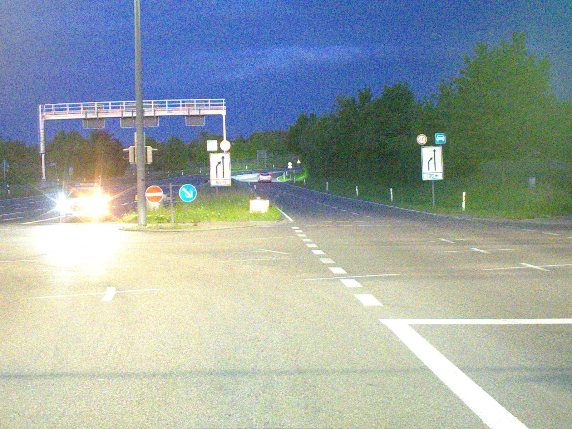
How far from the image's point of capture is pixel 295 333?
42.1 feet

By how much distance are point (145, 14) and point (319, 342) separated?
108 ft

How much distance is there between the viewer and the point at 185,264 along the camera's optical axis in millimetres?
24452

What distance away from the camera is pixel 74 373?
10.1 meters

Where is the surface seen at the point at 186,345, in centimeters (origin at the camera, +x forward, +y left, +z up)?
(1181, 96, -125)

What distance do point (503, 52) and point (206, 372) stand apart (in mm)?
63975

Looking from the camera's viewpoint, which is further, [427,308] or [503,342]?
[427,308]

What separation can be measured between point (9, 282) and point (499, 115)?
54.0 meters

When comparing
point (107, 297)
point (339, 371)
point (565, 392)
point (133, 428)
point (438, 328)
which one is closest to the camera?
point (133, 428)

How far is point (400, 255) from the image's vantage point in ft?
89.4

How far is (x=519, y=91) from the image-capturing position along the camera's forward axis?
71343mm

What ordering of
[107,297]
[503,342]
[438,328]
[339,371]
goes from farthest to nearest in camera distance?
[107,297]
[438,328]
[503,342]
[339,371]

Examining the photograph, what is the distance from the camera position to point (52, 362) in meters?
10.7

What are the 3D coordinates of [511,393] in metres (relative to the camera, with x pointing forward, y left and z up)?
(9.17, -1.68, -1.33)

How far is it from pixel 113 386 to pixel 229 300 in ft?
23.3

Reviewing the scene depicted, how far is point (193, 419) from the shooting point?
8.11 metres

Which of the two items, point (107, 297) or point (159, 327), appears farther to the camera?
point (107, 297)

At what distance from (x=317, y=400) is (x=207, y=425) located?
120 centimetres

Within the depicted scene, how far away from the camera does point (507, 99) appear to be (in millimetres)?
70951

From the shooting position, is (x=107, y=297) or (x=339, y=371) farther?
(x=107, y=297)

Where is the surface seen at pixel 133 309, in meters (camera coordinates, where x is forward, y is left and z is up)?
(15.37, 1.91, -1.18)

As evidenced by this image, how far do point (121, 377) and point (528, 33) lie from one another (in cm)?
6398

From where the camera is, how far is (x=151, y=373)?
399 inches
